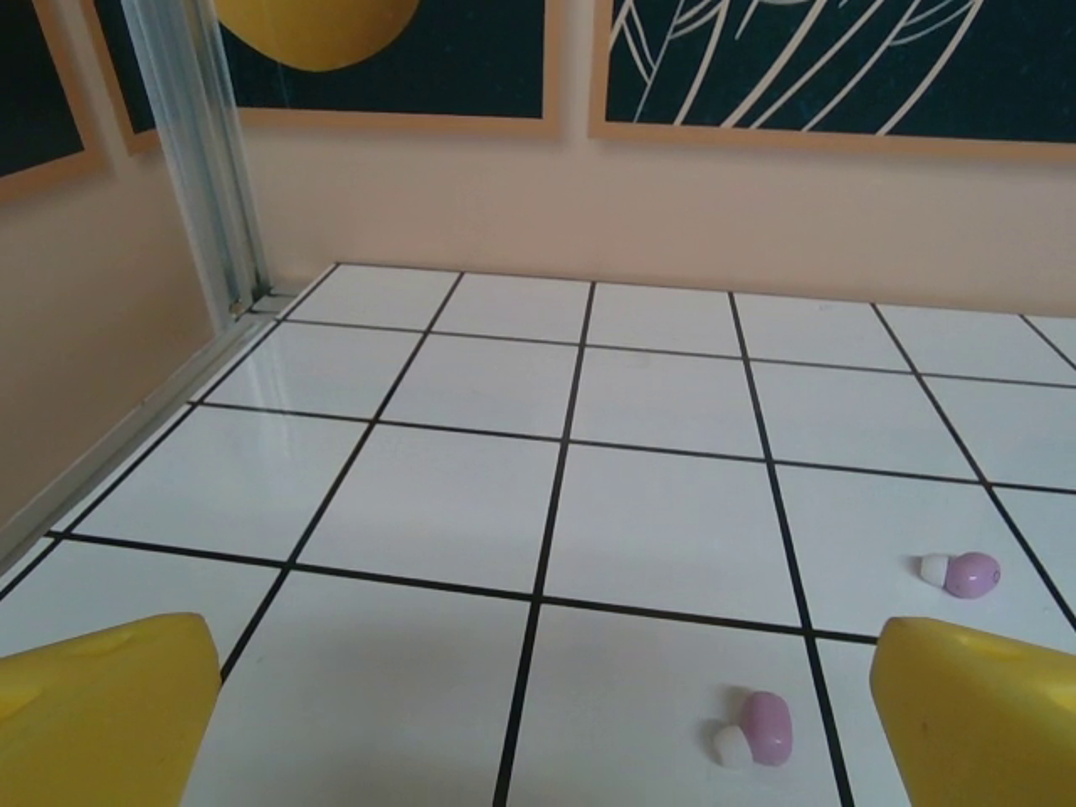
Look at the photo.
What's the actual width across the tiny lilac earbud located at (969, 575)?

16 millimeters

Could you estimate how far the tiny lilac earbud located at (969, 575) is from the camera?

250 millimeters

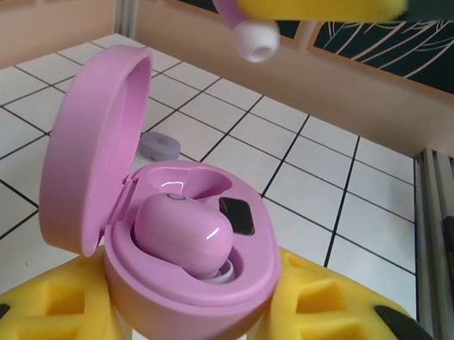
What's the actual width across the earbud located at (178, 229)?

14 millimeters

Could you estimate how far the pink charging case located at (75, 225) is from the camera?

65 millimeters

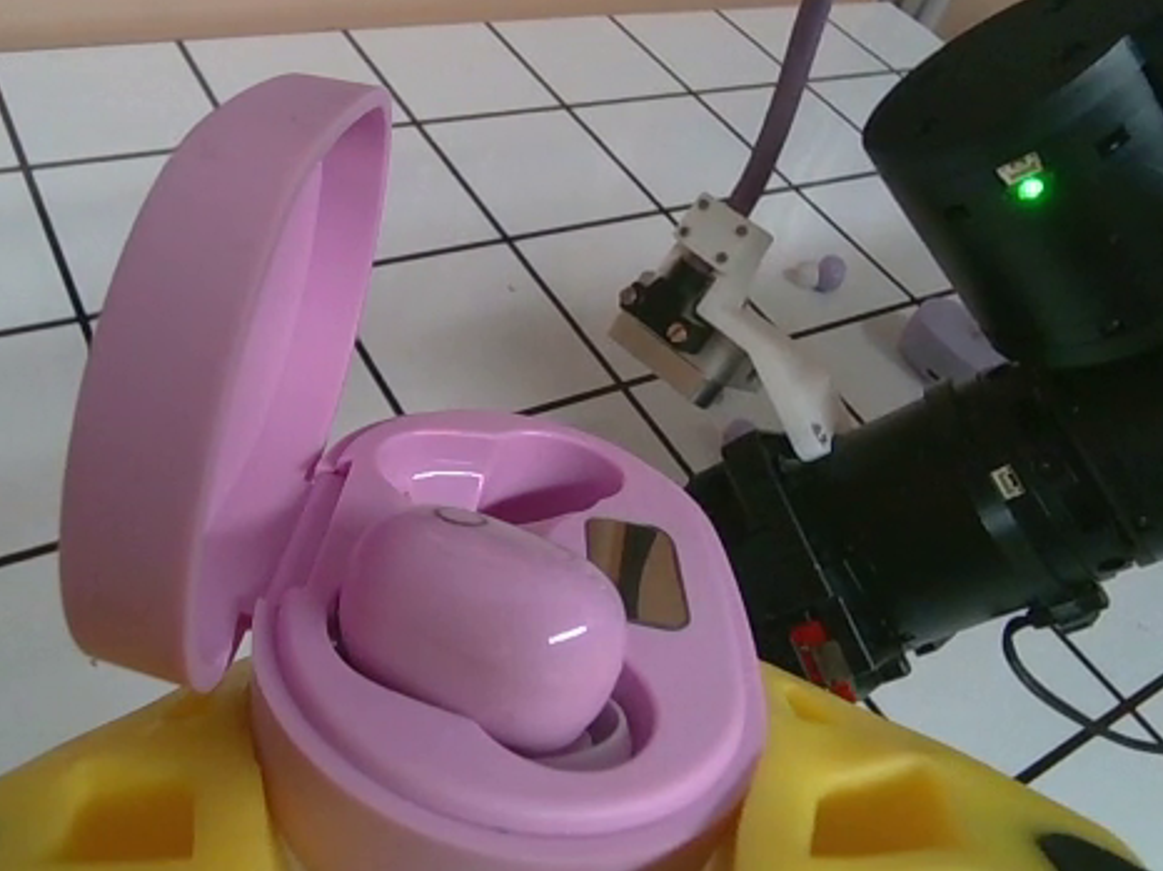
Could you estimate how far the pink charging case located at (575, 824) is from the camera?

60 millimeters

